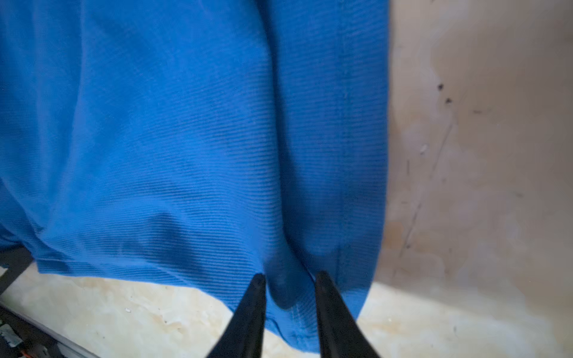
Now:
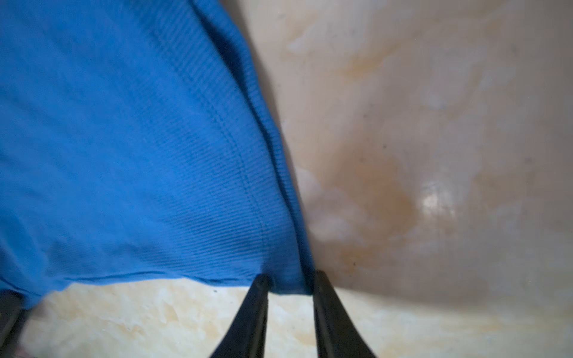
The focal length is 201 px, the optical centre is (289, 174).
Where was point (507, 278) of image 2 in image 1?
out of view
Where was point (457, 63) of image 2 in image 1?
out of view
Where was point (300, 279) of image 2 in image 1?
moved
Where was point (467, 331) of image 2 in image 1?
out of view
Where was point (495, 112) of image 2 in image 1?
out of view
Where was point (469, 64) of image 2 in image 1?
out of view
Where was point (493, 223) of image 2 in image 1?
out of view
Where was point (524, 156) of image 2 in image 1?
out of view
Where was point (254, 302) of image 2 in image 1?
on the gripper
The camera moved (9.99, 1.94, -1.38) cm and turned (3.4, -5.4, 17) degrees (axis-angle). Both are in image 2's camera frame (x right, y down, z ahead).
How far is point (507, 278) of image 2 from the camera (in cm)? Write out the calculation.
Same point in image 1: out of view, so can't triangulate
Estimated depth ≈ 7.1 cm
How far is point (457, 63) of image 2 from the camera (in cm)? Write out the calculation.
Same point in image 1: out of view, so can't triangulate
Estimated depth ≈ 5.7 cm
